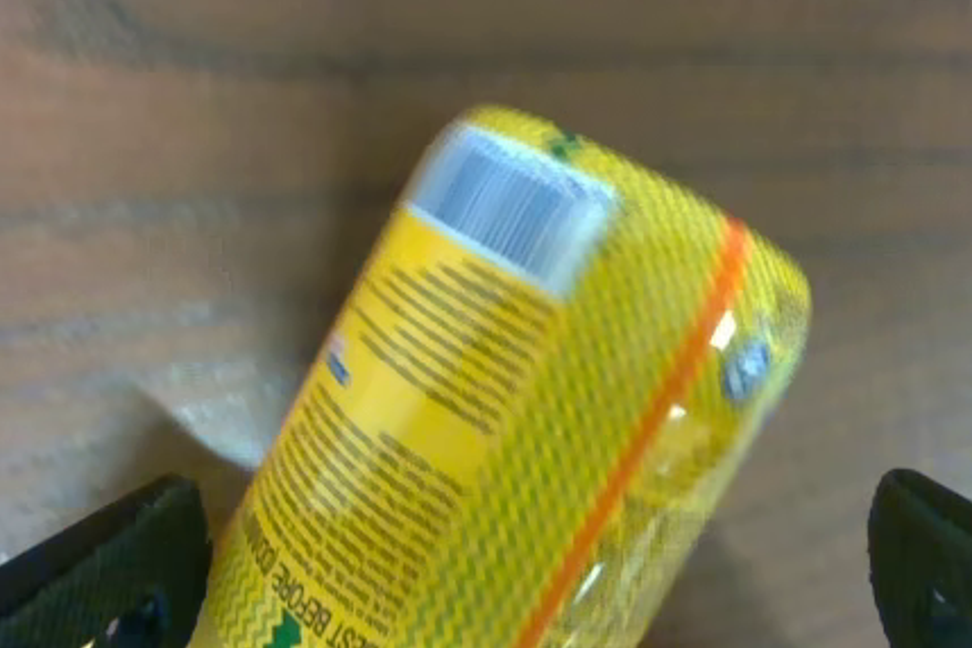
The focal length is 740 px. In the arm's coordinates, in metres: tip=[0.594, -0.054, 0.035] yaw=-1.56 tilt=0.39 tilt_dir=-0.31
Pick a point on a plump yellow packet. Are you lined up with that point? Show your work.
Plump yellow packet: pixel (535, 377)
Spot straight below the gripper: (526, 529)
Offset right in the image ≈ -0.002 m
Offset up in the image ≈ 0.023 m
Image right, in the arm's axes = (cos(yaw), sin(yaw)) = (cos(-1.56), sin(-1.56)) = (0.011, -1.000)
Image up, in the arm's axes = (-sin(yaw), cos(yaw)) = (1.000, 0.011)
Move = offset right × image right + offset up × image up = -0.002 × (0.011, -1.000) + 0.023 × (1.000, 0.011) = (0.023, 0.002) m
Goal = tip + move = (0.594, -0.054) + (0.023, 0.002) = (0.617, -0.052) m
Length of the move = √(0.023² + 0.002²) = 0.023 m
Lined up (within 0.02 m)? 0.023 ≥ 0.02, so no
